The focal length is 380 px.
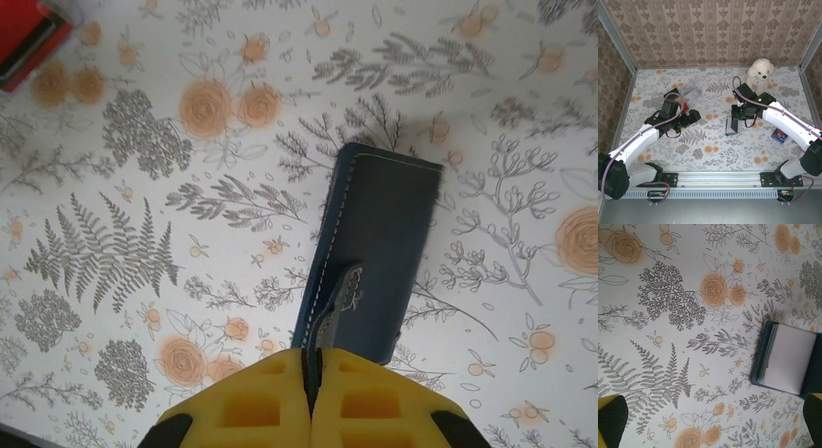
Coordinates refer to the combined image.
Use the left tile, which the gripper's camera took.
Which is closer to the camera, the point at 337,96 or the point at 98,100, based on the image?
the point at 337,96

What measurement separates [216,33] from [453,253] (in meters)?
0.218

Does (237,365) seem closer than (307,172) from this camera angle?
No

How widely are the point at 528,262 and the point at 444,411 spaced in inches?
7.68

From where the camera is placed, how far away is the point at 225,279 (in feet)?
0.916

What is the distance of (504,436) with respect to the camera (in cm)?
23.2

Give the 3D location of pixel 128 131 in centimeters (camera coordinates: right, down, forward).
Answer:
(-13.1, -7.1, 29.2)

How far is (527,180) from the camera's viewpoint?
0.707 ft

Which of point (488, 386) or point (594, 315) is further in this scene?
point (488, 386)

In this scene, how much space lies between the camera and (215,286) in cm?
28.2

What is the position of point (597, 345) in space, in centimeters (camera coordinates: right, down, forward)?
(17.3, 7.1, 21.3)

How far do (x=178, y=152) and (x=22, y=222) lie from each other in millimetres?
171

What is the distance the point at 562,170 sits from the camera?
0.210 metres

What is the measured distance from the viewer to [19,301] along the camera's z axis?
13.52 inches

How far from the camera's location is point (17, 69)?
1.001ft

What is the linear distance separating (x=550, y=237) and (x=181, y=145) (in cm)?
25.1

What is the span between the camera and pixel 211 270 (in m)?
0.282
